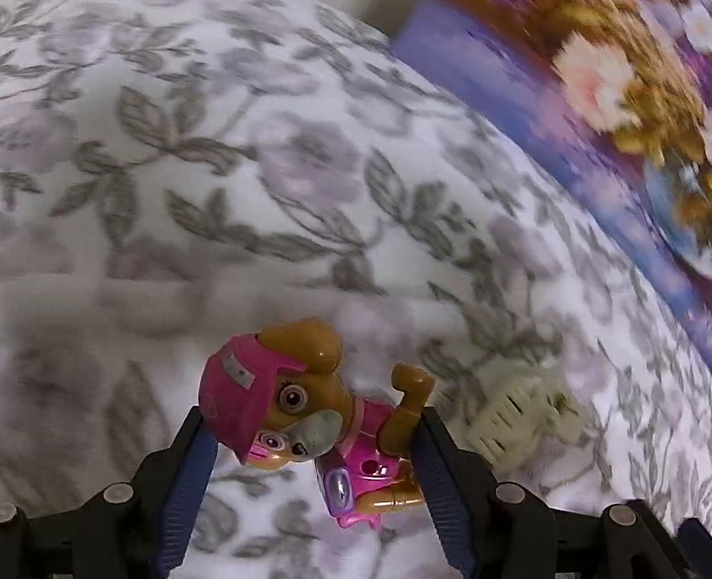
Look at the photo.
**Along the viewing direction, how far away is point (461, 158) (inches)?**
11.0 in

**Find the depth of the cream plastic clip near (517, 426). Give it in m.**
0.175 m

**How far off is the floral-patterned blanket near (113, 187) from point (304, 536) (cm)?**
18.5 cm

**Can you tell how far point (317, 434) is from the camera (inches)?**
3.8 in

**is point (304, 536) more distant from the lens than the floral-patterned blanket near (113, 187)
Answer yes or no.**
no

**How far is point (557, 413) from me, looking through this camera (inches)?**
6.6 in

